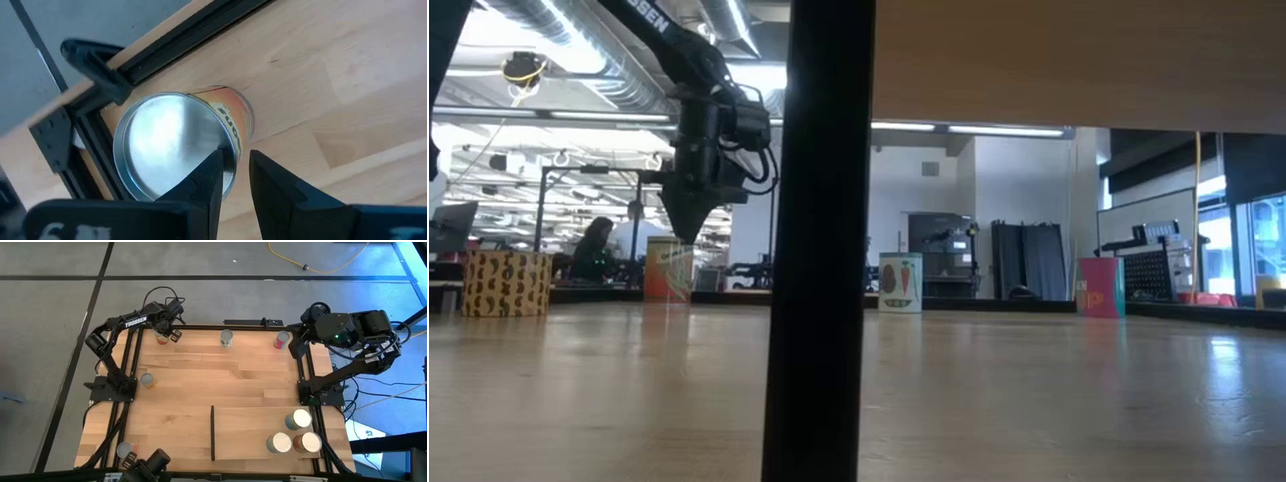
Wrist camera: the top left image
You're looking through the wrist camera. How would you move to aim straight at the orange can seen at column 174, row 144? 3.2 cm left, 0.4 cm up
how far ahead of the gripper tips is the orange can seen at column 174, row 144 along its axis 0.9 cm
